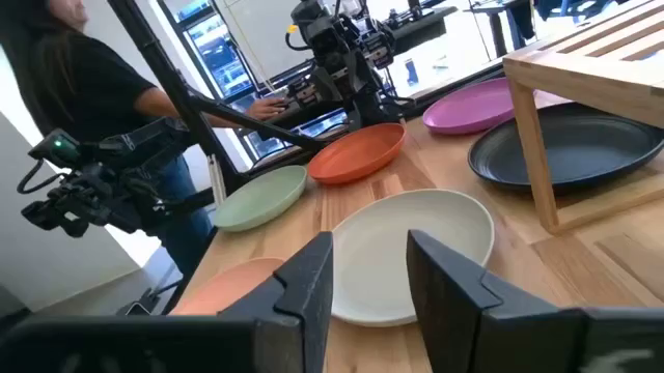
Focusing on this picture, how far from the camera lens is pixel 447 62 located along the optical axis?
300.9 centimetres

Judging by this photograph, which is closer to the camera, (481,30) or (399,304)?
(399,304)

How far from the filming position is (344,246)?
417mm

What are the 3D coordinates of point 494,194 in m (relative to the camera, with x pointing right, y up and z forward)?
(0.185, -0.009, 0.397)

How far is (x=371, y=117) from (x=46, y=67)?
86.8cm

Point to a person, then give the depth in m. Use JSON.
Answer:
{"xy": [62, 62], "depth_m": 0.877}

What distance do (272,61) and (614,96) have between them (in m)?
3.317

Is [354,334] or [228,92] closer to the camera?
[354,334]

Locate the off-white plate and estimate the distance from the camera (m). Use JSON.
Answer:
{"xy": [376, 255], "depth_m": 0.387}

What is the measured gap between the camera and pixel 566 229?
1.015 feet

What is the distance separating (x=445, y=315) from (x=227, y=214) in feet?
2.068

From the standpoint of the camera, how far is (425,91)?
794 mm

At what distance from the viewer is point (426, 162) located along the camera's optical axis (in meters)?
0.535

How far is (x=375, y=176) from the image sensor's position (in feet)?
1.870

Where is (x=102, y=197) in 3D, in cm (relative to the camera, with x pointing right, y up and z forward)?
(-51.5, -2.3, 72.6)

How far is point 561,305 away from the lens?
25.2 centimetres

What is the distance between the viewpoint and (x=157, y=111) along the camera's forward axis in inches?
38.02

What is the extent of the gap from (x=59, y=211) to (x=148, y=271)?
2810mm

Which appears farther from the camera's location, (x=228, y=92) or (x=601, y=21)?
(x=228, y=92)
